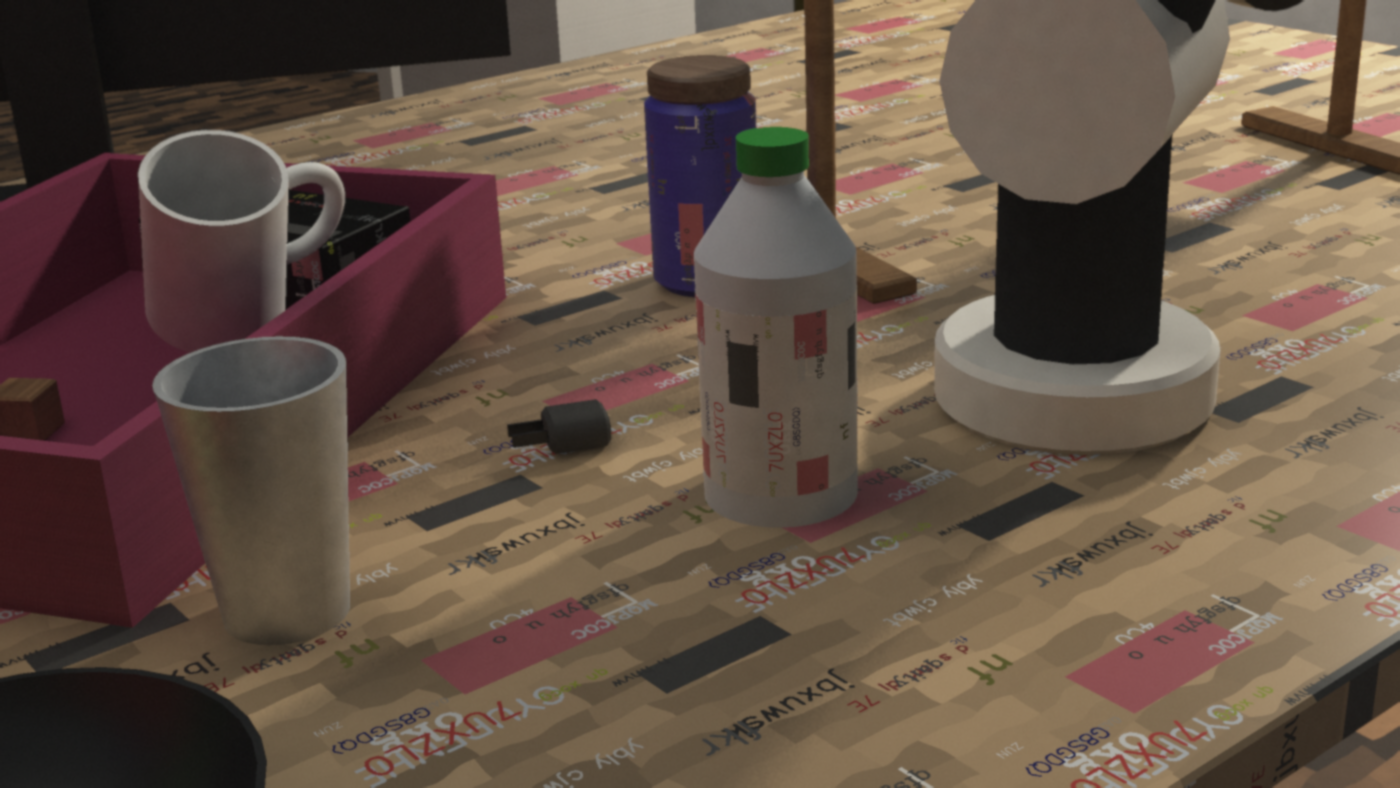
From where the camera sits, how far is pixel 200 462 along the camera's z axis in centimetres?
66.4

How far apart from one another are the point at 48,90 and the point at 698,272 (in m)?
0.589

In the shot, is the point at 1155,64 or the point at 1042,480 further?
the point at 1042,480

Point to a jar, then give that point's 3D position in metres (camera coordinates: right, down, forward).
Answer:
(692, 155), at (-0.004, -0.133, 0.995)

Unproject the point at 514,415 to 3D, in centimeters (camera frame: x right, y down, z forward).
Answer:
(-9.3, 1.1, 89.4)

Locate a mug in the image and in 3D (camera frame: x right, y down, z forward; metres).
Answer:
(228,258), at (-0.222, -0.064, 0.843)

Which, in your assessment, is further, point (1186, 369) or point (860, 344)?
point (860, 344)

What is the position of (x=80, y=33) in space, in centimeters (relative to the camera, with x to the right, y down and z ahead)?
(-39.3, -22.9, 113.4)

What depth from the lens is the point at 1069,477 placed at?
0.807m

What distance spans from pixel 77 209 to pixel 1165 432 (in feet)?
2.100

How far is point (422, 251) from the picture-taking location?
938 mm

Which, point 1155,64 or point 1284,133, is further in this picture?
point 1284,133

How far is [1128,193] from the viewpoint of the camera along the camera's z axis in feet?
2.638

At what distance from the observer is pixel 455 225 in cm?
97.4

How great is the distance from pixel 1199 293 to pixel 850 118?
1.426ft

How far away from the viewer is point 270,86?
415.3 cm

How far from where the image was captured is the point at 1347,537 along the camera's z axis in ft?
2.448

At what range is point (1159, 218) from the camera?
2.699ft

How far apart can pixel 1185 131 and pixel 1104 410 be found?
561mm
